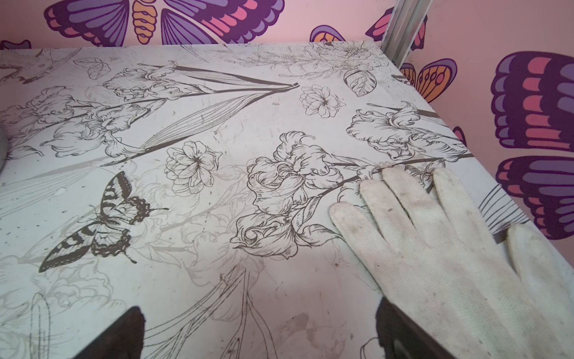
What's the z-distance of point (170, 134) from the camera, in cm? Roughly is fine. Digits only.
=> 24
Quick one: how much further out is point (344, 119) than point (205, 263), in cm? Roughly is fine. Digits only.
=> 12
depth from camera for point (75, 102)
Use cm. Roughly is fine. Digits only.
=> 26
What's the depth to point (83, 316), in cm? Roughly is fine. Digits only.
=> 14
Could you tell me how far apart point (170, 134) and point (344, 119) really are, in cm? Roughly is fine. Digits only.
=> 20
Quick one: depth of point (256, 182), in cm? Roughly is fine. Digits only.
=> 22
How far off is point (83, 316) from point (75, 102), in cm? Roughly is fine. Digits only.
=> 24
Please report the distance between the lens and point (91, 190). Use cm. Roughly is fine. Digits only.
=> 19
